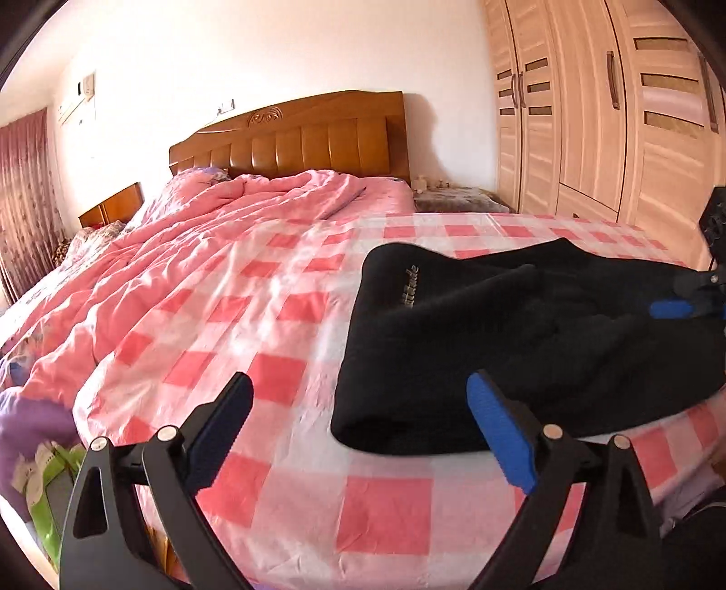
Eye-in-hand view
closer to viewer the spot at pixel [445, 290] vs the spot at pixel [530, 231] = spot at pixel [445, 290]
d(the pink checked bed sheet at [254, 327], the spot at pixel [318, 245]) (centimetres) = 23
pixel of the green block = not found
